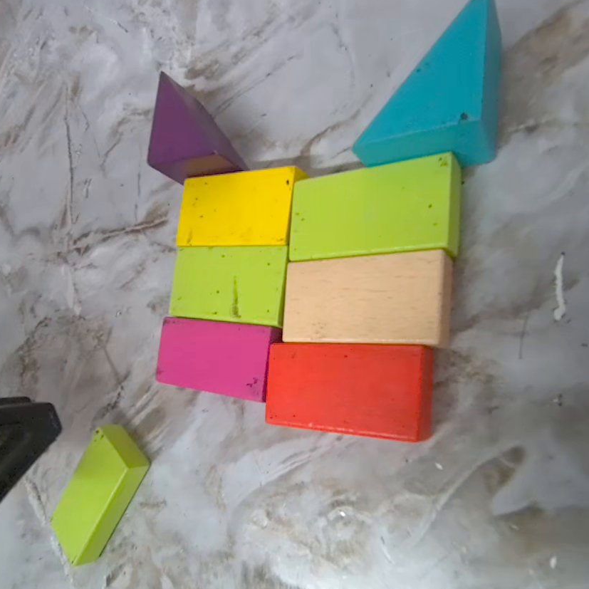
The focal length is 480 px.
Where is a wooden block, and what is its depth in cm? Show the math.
Position in the image: (366, 298)
Opposite edges: (285, 293), (451, 298)
Size in pixels = √((451 − 285)² + (298 − 293)²) = 166 px
Real size ≈ 6.0 cm
Depth = focal length × real size / size in pixels = 480 × 6.0 / 166 = 17.3 cm
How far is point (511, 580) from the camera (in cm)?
14.7
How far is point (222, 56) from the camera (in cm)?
23.5
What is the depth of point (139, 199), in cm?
25.8
